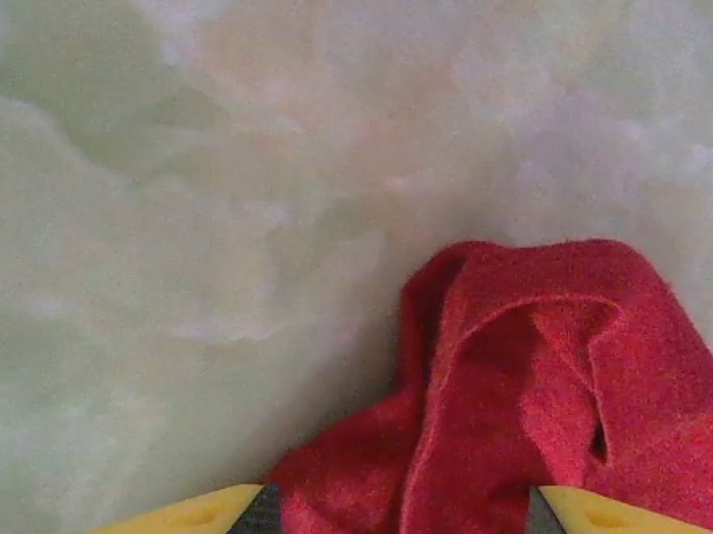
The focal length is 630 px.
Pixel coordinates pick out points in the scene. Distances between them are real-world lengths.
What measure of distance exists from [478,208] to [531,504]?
7.2 centimetres

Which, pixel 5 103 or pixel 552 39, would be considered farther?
pixel 552 39

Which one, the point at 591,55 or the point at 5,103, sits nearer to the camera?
the point at 5,103

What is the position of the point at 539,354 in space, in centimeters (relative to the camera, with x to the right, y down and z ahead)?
(4.1, 2.0, 14.0)

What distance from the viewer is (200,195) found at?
0.122 meters

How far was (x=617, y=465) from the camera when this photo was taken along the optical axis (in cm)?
14.4

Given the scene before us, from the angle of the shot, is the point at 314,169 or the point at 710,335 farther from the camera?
the point at 710,335

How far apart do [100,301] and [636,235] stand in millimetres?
131

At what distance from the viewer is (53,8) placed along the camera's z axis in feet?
0.348

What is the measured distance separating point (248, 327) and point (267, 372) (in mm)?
11

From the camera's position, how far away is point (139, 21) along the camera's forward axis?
111mm

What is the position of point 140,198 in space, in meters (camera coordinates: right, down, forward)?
(-0.039, -0.012, 0.118)

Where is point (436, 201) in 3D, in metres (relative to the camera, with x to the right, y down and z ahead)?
(0.018, -0.014, 0.140)

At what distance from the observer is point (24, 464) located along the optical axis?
12.2 cm

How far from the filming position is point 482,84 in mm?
137

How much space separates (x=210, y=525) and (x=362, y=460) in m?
0.062

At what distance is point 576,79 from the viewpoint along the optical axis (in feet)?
0.476

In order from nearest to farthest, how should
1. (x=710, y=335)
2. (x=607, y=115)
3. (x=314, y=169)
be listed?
(x=314, y=169), (x=607, y=115), (x=710, y=335)

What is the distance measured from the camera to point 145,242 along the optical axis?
0.120 meters

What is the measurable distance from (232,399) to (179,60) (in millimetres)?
68

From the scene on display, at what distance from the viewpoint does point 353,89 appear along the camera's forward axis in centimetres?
12.7

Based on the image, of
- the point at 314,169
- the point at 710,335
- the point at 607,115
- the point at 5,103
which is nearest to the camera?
the point at 5,103

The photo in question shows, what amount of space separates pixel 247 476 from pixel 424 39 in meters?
0.101
